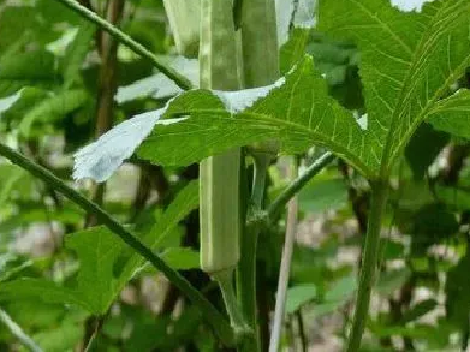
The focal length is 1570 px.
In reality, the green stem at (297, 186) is 0.6 centimetres wide.
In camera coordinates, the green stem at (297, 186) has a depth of 75.8 centimetres.
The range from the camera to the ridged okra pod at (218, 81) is 72.1 centimetres.
